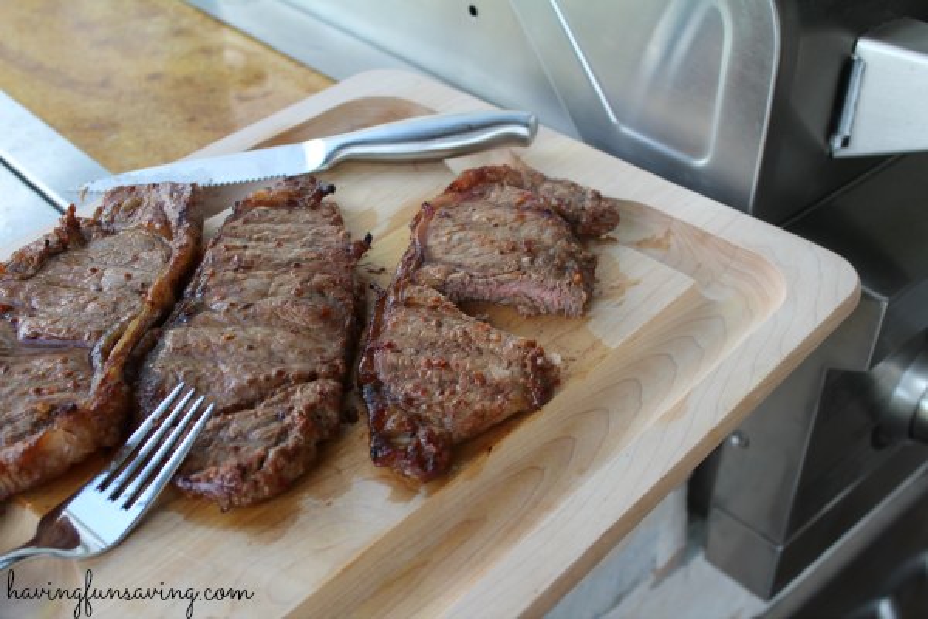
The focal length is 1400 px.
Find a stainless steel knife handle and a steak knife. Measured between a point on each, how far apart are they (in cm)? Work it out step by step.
Stainless steel knife handle: pixel (432, 136), depth ≈ 65.0 cm
Steak knife: pixel (344, 147), depth ≈ 65.6 cm
Gap in the image plane ≈ 4.2 cm
Depth gap = 65.6 - 65.0 = 0.6 cm
Distance = √(gap in the image plane² + depth gap²) = √(4.2² + 0.6²) = 4.2 cm
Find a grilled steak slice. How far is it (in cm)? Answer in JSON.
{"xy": [263, 341], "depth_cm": 56.0}
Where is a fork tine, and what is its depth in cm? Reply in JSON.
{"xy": [158, 457], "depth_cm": 52.5}
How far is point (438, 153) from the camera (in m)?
0.656
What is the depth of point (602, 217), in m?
0.614
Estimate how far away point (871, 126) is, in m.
0.595
